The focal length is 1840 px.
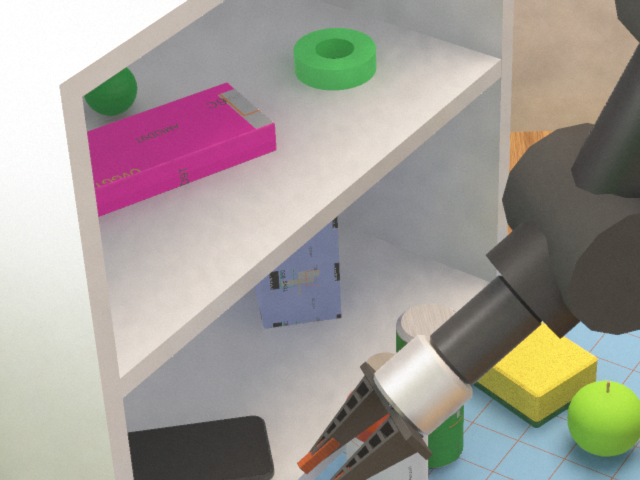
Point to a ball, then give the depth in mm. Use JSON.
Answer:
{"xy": [113, 94], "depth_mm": 1429}

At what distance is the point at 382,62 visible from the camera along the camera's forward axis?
1.507m

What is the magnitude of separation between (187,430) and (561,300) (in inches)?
16.16

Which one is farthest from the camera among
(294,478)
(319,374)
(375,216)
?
(375,216)

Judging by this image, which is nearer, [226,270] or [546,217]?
[546,217]

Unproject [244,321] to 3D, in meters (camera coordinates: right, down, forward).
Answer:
(-0.066, 0.071, 1.614)

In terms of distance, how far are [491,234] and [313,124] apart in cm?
25.1

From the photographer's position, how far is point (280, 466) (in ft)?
4.805

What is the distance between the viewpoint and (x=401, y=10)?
60.72 inches

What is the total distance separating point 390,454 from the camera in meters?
1.220

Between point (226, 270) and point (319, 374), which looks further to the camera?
point (319, 374)

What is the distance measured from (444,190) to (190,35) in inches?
10.33

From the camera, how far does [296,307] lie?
1.596m

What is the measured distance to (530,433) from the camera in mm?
1510

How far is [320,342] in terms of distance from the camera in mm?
1587

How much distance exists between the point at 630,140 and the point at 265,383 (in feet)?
1.619

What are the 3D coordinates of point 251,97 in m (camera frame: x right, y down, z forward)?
(-0.055, -0.114, 1.471)

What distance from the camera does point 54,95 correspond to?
1.057 m
